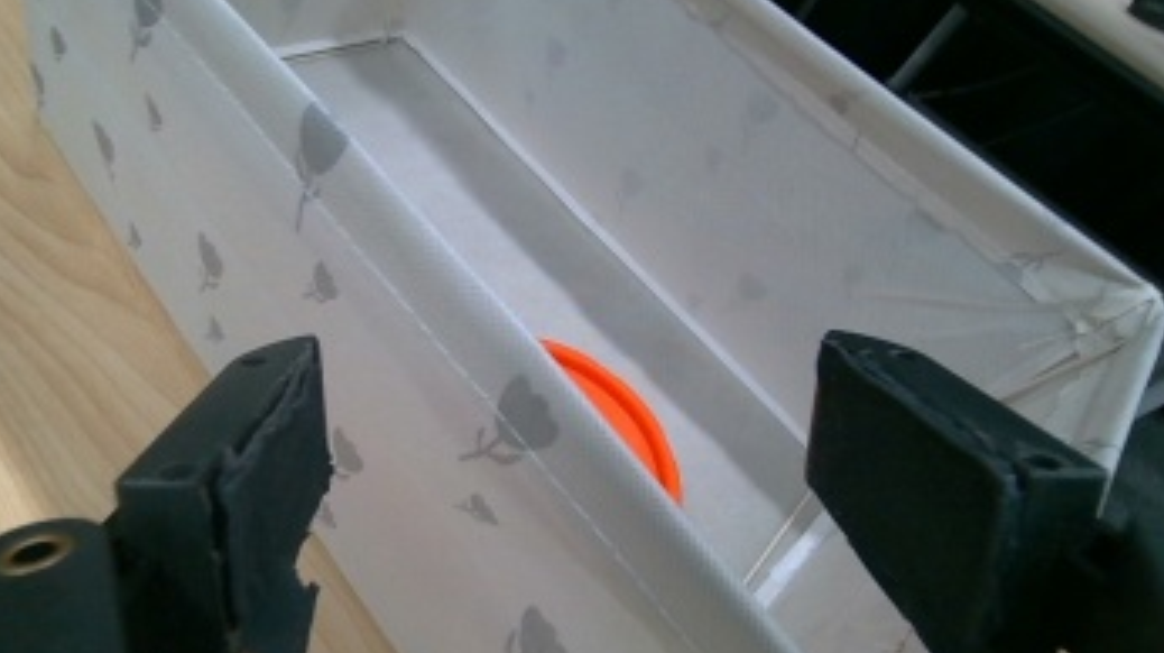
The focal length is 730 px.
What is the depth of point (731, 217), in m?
0.433
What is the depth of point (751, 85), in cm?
39.4
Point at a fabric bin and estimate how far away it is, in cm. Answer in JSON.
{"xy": [445, 139], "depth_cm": 50.9}
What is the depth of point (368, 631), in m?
0.311
